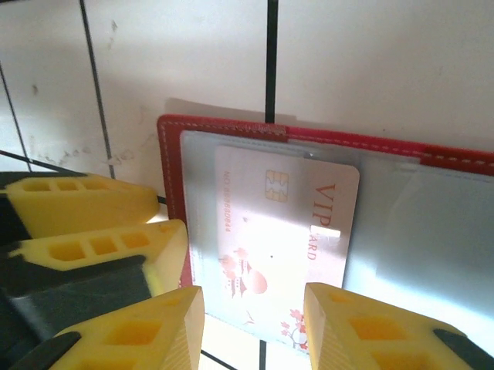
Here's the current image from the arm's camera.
the pale VIP card how wide
Give it in centimetres. Digits only. Answer: 5.4
Camera-to-pale VIP card range? Give it in centimetres. Digits only. Answer: 11.2
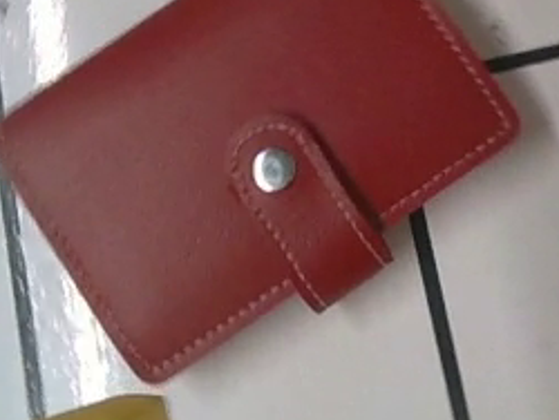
the red card holder how wide
Give it in centimetres. Digits only. Answer: 10.4
Camera-to-red card holder range? Give it in centimetres. Digits only. Answer: 20.1
